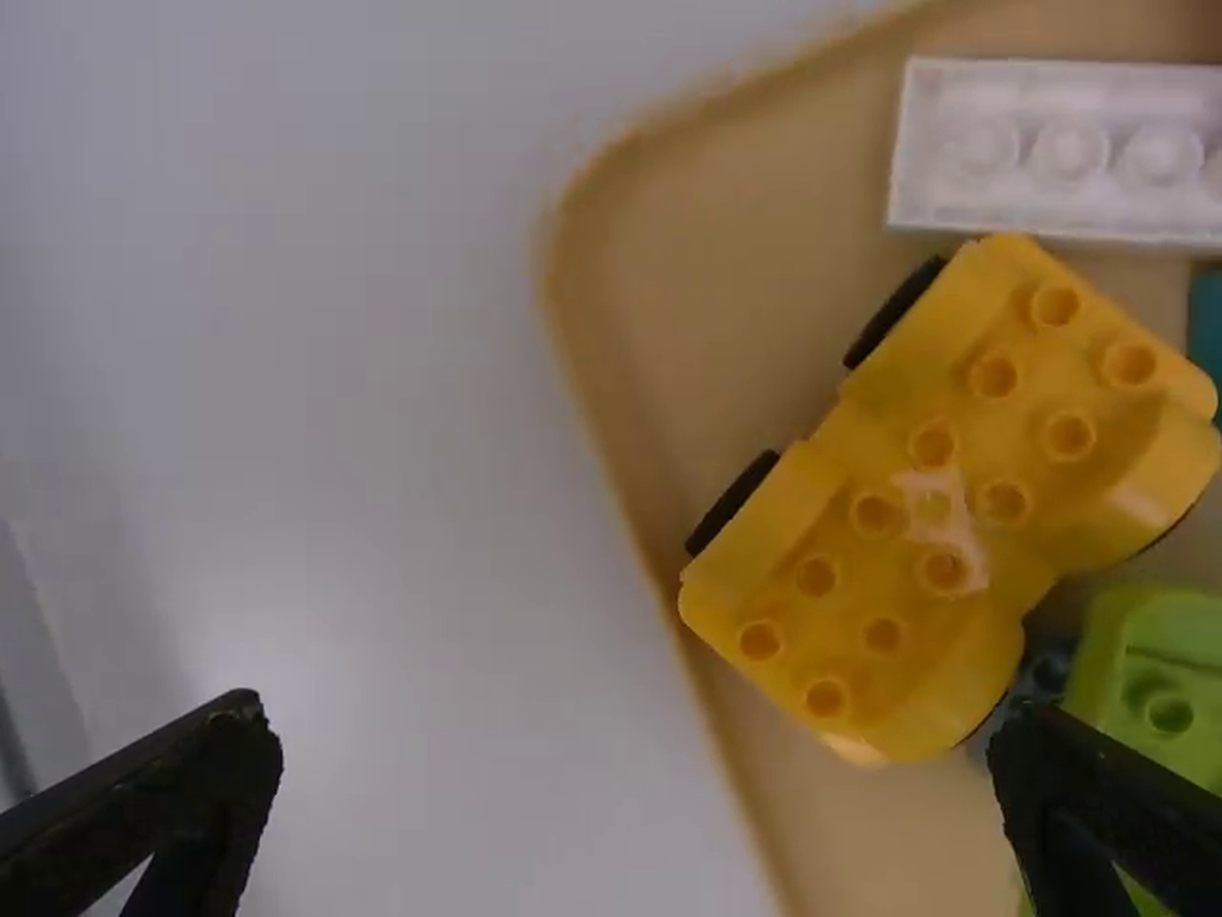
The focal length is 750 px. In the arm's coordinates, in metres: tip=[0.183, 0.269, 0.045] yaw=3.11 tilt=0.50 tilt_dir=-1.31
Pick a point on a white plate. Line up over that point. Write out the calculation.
White plate: at (1051, 149)
Going straight down, the gripper lands at: (679, 632)
Gap right in the picture ≈ 0.075 m
Gap up in the picture ≈ 0.096 m
Picture right, in the arm's axes = (cos(yaw), sin(yaw)) = (cos(3.11), sin(3.11)) = (-1.000, 0.032)
Picture up, in the arm's axes = (-sin(yaw), cos(yaw)) = (-0.032, -1.000)
Move = gap right × picture right + gap up × picture up = 0.075 × (-1.000, 0.032) + 0.096 × (-0.032, -1.000) = (-0.078, -0.094) m
Target = tip + move = (0.183, 0.269) + (-0.078, -0.094) = (0.105, 0.175) m
Distance to move = √((-0.078)² + (-0.094)²) = 0.122 m
Lined up before moving (within 0.02 m)? 0.122 ≥ 0.02, so no
